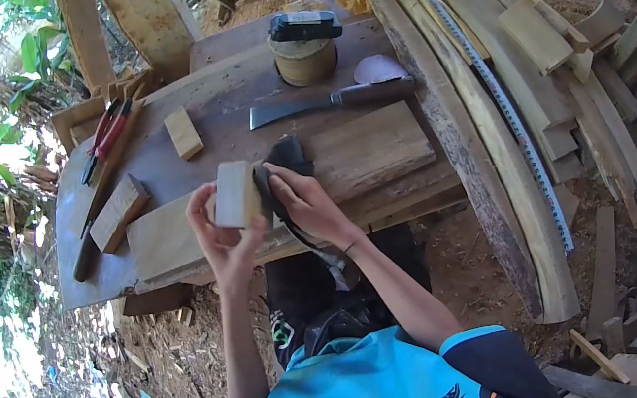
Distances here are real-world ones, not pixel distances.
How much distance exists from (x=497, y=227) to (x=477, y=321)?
881mm

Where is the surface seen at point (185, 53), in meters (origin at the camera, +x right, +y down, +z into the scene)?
(-0.371, -0.390, 0.707)

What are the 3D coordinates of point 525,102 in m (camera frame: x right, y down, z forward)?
(0.320, -0.142, 0.371)

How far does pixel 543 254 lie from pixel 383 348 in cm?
24.9

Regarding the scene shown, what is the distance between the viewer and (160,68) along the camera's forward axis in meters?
0.726

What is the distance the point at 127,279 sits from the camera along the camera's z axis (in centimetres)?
43.1

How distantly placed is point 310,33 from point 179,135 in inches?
10.62

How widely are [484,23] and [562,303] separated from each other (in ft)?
1.507

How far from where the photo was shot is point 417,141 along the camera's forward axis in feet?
1.363

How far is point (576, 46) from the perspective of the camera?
32.9 cm

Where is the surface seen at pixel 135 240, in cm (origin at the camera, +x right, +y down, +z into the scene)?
(-30.1, 7.5, 43.4)

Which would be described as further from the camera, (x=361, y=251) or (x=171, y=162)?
(x=171, y=162)

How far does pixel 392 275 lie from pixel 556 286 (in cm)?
23.8

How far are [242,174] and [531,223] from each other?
37.5 centimetres

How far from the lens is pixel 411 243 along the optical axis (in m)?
0.595

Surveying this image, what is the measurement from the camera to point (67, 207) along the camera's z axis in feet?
1.567

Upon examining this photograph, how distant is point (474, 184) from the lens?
0.386 meters

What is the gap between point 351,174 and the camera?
41.5 centimetres

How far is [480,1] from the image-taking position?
0.399 meters
